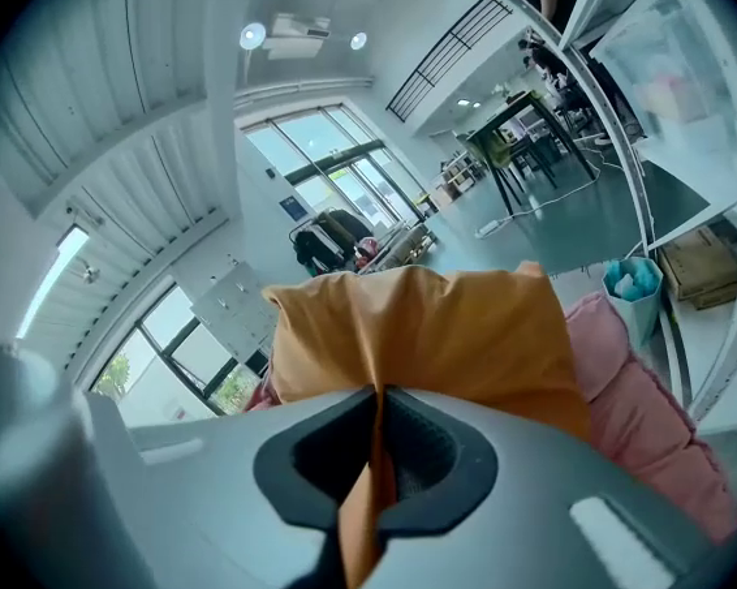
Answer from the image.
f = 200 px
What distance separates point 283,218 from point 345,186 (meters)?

1.78 m

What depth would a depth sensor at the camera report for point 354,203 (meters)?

4.06 m

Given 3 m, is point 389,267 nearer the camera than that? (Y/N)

Y

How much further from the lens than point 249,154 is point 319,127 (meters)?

1.21 m

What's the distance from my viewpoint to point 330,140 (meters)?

4.16 m

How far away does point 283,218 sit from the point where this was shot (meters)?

3.03 m

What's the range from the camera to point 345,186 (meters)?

4.06 m

